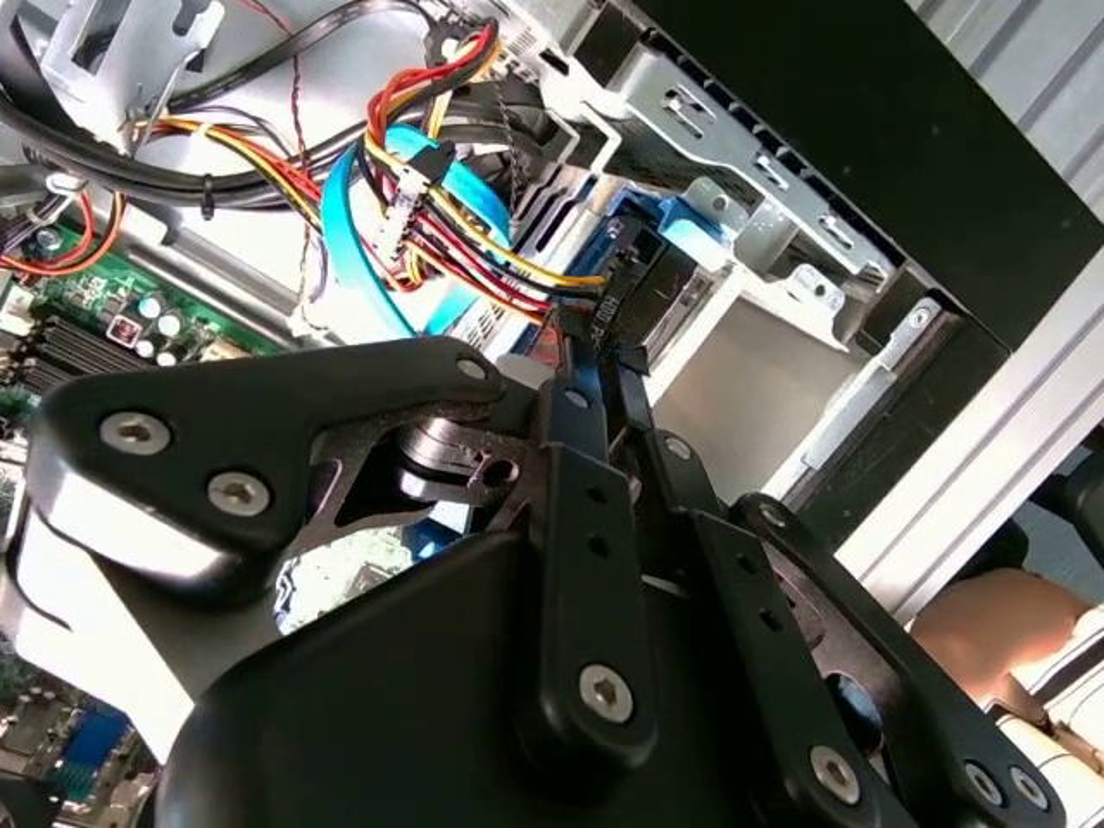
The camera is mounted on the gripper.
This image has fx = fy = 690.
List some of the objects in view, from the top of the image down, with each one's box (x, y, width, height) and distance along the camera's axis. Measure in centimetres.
- black cable: [169, 0, 267, 112], 26.6 cm
- black cable: [0, 0, 428, 207], 20.2 cm
- black cable: [452, 76, 93, 36], 23.7 cm
- black cable: [398, 98, 142, 45], 22.4 cm
- black cable: [288, 104, 257, 68], 23.1 cm
- black cable: [438, 122, 107, 38], 22.4 cm
- green circuit board: [31, 229, 250, 126], 27.6 cm

